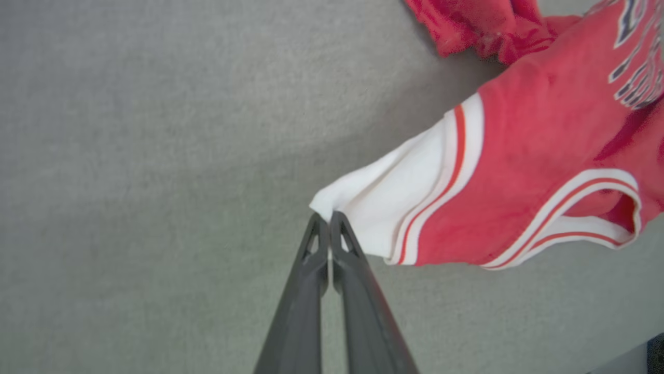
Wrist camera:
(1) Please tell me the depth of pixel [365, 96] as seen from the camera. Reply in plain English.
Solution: Pixel [365, 96] appears at a camera distance of 6.8in.
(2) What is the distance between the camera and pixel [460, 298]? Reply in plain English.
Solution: The distance from the camera to pixel [460, 298] comes out to 7.0in.
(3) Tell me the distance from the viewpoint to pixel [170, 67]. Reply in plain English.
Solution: The scene depth at pixel [170, 67] is 6.2in.
